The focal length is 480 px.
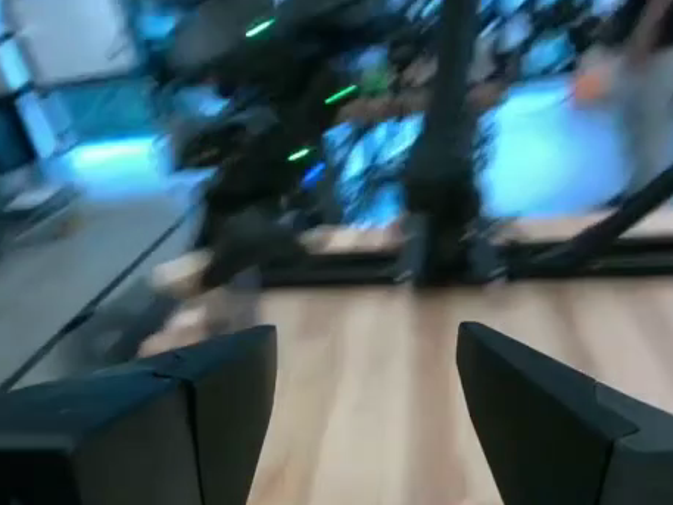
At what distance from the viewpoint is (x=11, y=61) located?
3891 millimetres

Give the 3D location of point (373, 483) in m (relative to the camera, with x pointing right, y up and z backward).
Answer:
(0.028, -0.177, -0.361)

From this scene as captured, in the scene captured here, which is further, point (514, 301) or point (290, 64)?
point (514, 301)

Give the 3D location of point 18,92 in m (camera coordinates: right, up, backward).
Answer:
(-2.713, 1.369, -3.973)

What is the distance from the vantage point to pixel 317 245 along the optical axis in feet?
2.368

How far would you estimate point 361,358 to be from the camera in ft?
1.626

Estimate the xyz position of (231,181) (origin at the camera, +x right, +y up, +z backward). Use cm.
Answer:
(-7.9, 5.3, -36.0)

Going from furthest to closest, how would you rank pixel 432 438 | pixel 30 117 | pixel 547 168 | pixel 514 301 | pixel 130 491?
pixel 30 117 → pixel 547 168 → pixel 514 301 → pixel 432 438 → pixel 130 491

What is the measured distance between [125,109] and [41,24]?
3.049ft

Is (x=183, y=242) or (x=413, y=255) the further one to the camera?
(x=183, y=242)

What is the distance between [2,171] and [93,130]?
945 mm

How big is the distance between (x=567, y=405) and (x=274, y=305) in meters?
0.559

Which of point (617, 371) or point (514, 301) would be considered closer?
point (617, 371)

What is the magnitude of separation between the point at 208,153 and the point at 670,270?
0.531m

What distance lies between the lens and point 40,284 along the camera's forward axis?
2.787 m

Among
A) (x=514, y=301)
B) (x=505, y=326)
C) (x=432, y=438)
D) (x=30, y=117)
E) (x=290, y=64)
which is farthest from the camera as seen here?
(x=30, y=117)

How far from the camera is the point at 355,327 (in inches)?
21.49

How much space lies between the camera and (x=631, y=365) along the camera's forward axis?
1.437 feet

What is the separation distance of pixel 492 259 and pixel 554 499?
538 mm

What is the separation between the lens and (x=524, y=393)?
0.249ft

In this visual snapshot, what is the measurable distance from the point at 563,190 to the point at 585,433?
295.2 cm

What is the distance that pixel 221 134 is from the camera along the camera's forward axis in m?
0.326

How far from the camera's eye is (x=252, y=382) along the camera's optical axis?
3.34 inches
